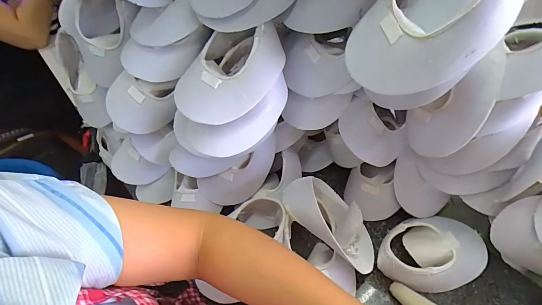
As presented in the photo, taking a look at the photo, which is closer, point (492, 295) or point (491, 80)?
point (491, 80)

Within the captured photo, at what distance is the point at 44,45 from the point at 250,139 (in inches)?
35.73

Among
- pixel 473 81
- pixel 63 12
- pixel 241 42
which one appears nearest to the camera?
pixel 473 81

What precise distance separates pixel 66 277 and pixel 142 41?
0.993ft

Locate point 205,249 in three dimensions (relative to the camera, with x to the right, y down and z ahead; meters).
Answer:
(-0.063, 0.094, 0.290)

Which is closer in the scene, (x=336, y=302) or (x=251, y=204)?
(x=336, y=302)

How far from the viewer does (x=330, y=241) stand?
14.91 inches

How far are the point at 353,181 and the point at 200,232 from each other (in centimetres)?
27.2

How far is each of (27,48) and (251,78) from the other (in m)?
0.942

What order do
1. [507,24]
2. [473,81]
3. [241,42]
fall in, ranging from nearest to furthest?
[507,24] → [473,81] → [241,42]

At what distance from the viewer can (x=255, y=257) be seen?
0.917 ft

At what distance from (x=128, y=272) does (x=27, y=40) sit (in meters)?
0.976

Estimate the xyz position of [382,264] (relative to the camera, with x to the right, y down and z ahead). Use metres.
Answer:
(0.143, 0.143, 0.384)

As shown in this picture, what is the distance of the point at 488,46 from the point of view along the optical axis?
0.723 feet

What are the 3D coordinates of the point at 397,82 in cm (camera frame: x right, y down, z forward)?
(10.8, -5.9, 25.6)

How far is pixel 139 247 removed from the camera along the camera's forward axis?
254 millimetres

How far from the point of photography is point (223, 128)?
336 mm

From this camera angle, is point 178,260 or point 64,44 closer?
point 178,260

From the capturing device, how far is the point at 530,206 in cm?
36.6

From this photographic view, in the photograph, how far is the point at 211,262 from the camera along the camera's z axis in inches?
11.36

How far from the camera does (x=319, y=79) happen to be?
1.241 ft

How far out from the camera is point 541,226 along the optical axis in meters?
0.359

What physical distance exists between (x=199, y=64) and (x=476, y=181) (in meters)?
0.376
